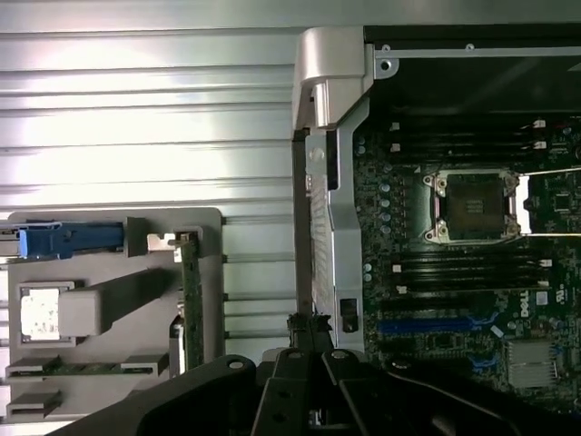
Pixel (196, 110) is zero centimetres above the table.
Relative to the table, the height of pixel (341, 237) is sixteen centimetres.
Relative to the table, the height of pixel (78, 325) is fourteen centimetres.
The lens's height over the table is thirty-seven centimetres.
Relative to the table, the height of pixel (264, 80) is zero centimetres.
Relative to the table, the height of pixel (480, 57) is sixteen centimetres.
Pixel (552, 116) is two centimetres above the table.
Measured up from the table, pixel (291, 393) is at twenty-eight centimetres.
